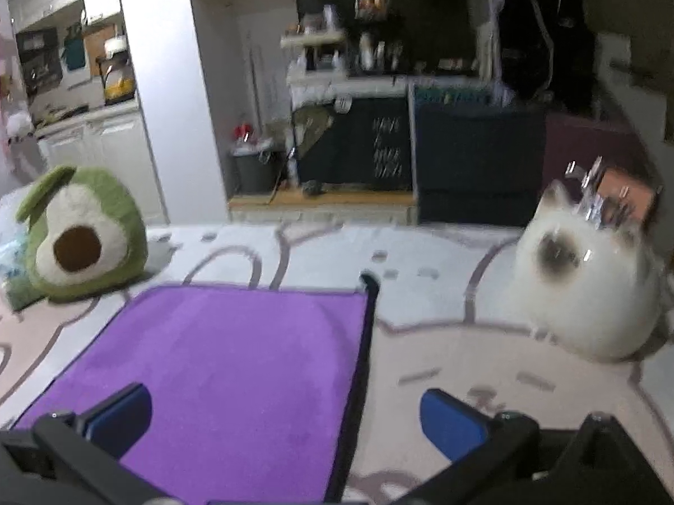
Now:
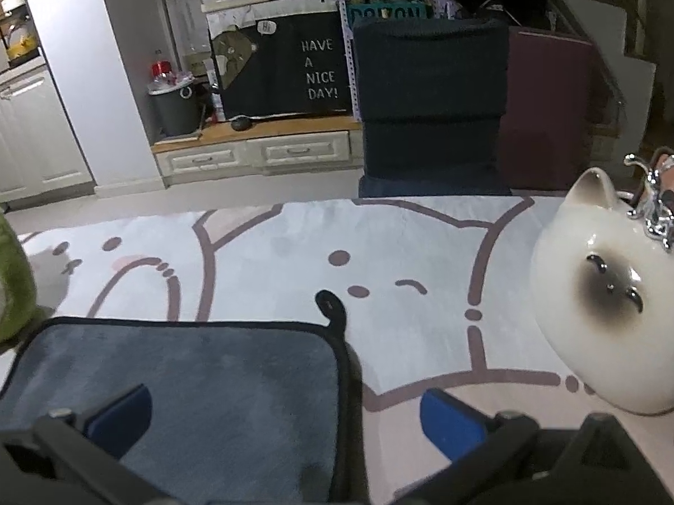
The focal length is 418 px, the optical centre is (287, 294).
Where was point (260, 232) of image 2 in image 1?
[324, 239]
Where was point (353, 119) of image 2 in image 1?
[413, 196]
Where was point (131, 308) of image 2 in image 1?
[222, 274]
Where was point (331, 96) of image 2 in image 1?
[395, 173]
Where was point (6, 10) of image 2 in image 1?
[108, 51]
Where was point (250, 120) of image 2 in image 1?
[321, 187]
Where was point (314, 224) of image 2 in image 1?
[364, 237]
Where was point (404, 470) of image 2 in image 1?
[407, 369]
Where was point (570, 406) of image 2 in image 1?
[537, 348]
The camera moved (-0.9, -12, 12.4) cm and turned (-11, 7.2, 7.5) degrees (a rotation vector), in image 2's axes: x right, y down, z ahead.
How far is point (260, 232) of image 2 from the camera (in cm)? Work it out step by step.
In image 1: (324, 239)
Lens distortion: small
With the camera's turn undone = (324, 239) rotated by (11, -7.2, -7.5) degrees = (259, 153)
Parallax in y = 153 - 232 = -79 px
Pixels from centre = 153 - 294 = -141 px
Depth = (focal length * move down - pixels from centre * move ahead) / parallax = (418 * (-12) - (-141) * 12.4) / (-79) = (-5016 - (-1748.4)) / (-79) = -3267.6 / (-79) = 41.4 cm
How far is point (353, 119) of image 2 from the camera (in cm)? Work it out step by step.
In image 1: (413, 196)
Lens distortion: too large to triangulate
Estimated depth: about 181.2 cm
